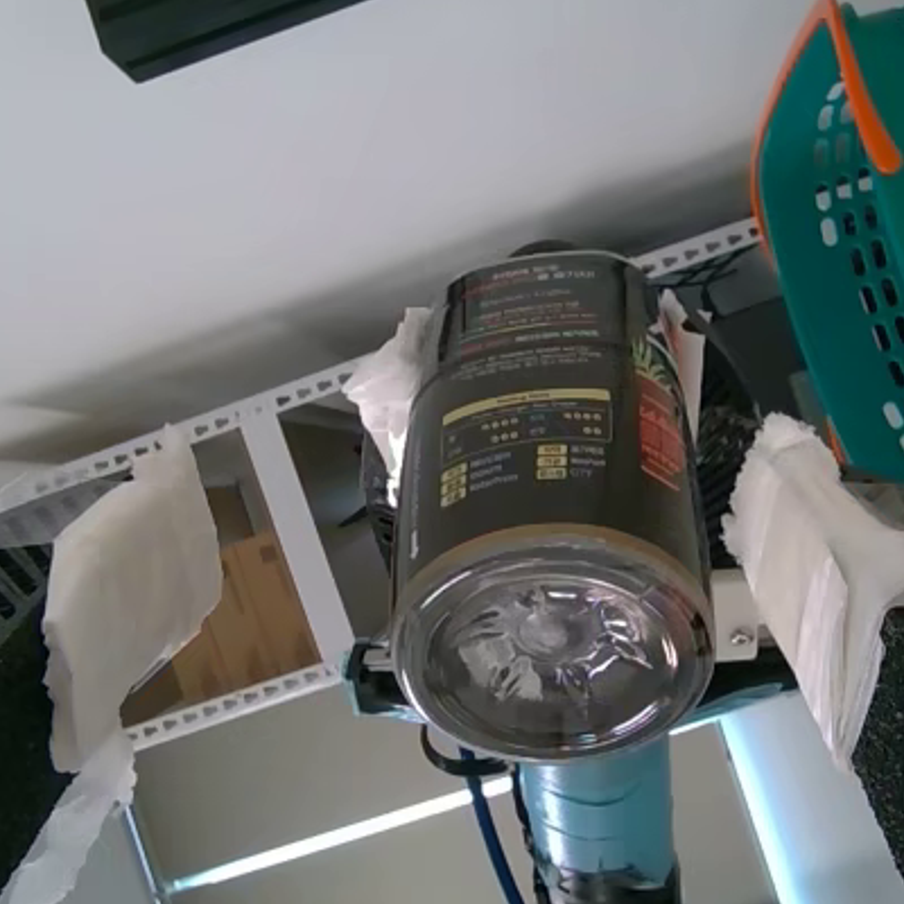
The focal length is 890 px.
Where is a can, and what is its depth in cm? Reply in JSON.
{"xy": [550, 566], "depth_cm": 15.5}
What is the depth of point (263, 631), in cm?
125.0
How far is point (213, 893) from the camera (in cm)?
253.1
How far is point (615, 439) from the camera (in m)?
0.172
